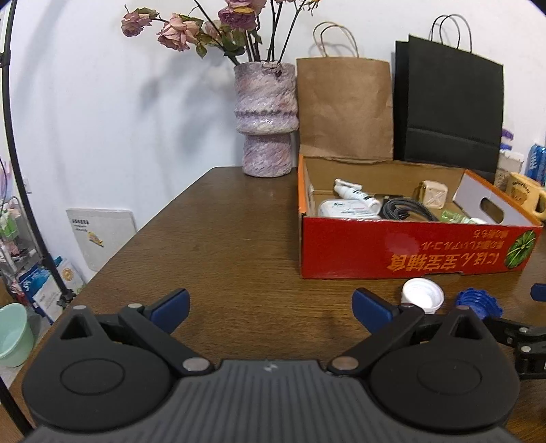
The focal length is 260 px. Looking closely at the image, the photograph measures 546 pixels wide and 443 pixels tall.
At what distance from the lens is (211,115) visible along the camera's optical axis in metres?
0.580

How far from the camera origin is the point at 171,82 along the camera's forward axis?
549 mm

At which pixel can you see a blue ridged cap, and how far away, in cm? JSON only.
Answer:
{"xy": [478, 302], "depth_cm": 17.2}

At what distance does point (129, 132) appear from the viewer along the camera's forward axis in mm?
633

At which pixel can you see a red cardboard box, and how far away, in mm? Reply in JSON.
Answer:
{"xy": [410, 252], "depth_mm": 214}

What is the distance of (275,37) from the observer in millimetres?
460

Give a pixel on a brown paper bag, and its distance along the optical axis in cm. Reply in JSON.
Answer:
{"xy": [345, 106], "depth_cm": 46.2}

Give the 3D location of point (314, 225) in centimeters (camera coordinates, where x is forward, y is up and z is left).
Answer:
(21.0, 0.2, -3.5)

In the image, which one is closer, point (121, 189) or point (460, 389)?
point (460, 389)

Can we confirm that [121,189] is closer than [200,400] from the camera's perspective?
No

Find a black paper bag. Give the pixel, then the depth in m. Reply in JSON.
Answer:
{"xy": [450, 106], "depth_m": 0.370}

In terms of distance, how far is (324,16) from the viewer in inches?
16.38

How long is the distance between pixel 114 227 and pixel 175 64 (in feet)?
1.995

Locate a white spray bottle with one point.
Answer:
(355,194)

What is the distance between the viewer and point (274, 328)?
0.194 metres

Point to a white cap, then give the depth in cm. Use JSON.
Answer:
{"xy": [422, 295], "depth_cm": 19.1}

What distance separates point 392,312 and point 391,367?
1.79 inches

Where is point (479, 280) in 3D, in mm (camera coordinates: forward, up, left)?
(216, -60, -237)

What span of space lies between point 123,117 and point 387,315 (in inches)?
31.42

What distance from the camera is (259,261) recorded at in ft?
0.897

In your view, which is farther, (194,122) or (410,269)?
(194,122)

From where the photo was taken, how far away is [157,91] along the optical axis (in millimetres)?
565

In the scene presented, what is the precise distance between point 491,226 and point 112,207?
0.989 m
